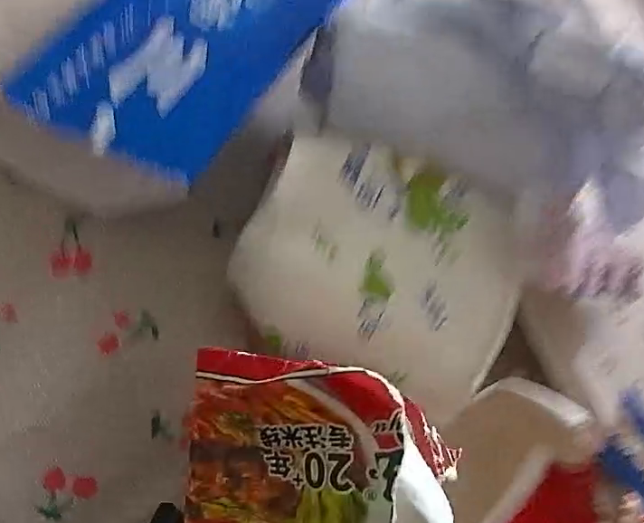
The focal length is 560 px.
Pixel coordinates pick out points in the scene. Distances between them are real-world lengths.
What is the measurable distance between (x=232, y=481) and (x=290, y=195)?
3.23 inches

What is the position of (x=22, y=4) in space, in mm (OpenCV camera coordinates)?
(-101, -97, 161)

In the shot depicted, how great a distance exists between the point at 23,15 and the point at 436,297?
0.17 metres

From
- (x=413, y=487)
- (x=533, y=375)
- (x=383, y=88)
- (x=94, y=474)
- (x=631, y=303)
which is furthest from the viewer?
(x=631, y=303)

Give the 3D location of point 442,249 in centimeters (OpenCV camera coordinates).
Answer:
(3.6, -0.4, 16.5)

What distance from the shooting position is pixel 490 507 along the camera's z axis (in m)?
0.14

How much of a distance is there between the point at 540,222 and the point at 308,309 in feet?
0.24

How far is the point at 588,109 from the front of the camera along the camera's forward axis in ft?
0.46

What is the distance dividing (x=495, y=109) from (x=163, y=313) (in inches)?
4.43

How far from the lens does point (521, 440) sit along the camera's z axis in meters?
0.15

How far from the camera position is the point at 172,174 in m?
0.13

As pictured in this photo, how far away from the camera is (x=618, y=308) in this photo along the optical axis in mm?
258

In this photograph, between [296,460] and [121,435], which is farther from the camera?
[121,435]

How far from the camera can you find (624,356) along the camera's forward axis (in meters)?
0.25

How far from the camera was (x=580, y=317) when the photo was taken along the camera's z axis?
0.24 m

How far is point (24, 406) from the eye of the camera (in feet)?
0.43

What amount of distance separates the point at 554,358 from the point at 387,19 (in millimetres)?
154

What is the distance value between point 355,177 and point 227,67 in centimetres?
4.8

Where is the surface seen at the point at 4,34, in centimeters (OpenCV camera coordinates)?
(-10.3, -8.3, 15.6)

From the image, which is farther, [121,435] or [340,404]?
[121,435]

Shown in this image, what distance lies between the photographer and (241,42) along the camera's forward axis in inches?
6.01

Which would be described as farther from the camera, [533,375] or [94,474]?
[533,375]

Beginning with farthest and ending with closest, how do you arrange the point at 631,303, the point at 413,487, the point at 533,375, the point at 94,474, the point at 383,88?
the point at 631,303
the point at 533,375
the point at 383,88
the point at 94,474
the point at 413,487
